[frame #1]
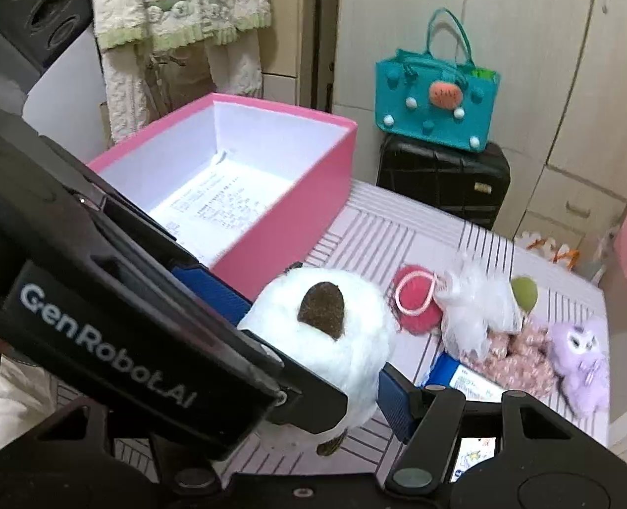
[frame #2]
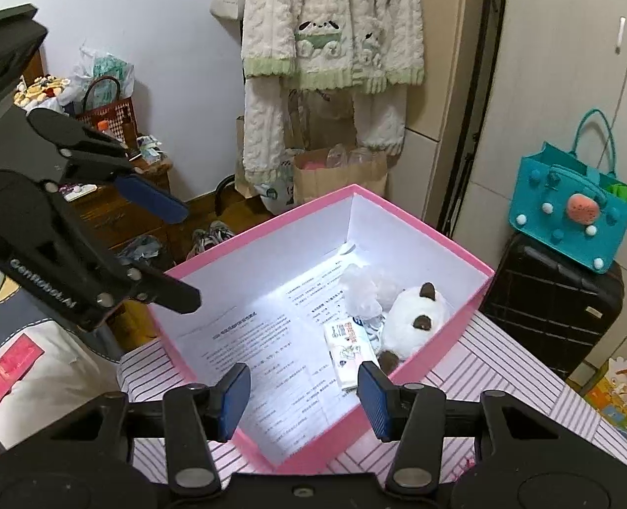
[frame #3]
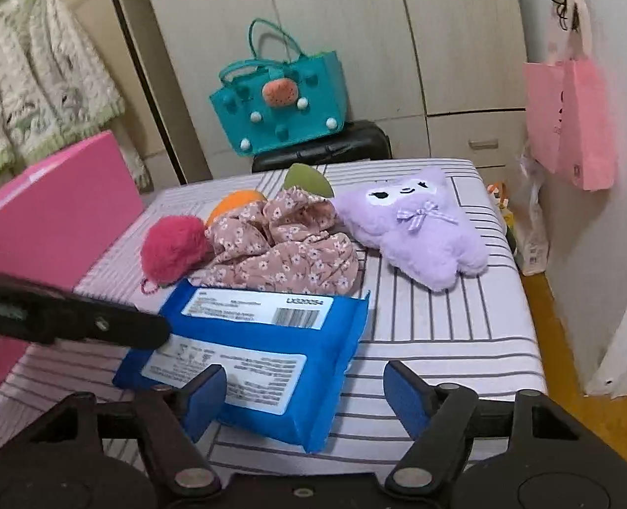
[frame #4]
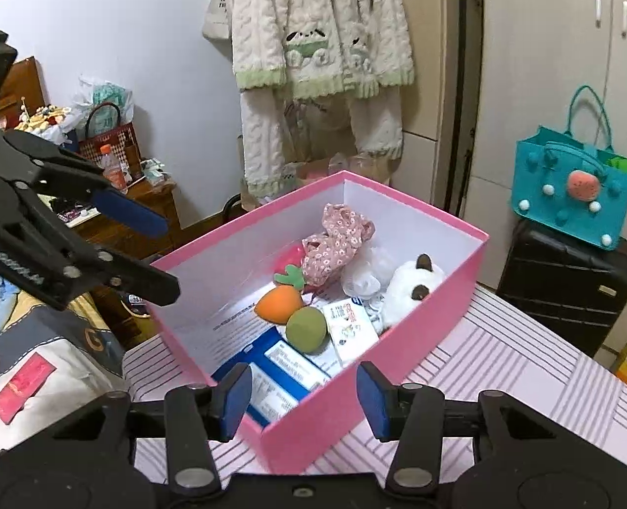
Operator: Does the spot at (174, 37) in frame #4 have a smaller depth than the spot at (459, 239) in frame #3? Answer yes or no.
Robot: no
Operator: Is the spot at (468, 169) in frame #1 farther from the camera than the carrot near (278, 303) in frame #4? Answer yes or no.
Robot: yes
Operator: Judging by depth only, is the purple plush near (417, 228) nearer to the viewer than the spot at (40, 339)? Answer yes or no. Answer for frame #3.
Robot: no
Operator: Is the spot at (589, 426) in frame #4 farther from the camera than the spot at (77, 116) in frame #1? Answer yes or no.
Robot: no
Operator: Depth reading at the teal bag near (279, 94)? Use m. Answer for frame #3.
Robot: 0.782 m
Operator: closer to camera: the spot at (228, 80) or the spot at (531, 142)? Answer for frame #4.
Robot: the spot at (531, 142)
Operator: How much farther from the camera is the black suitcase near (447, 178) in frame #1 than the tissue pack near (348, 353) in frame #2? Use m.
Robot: 0.511 m
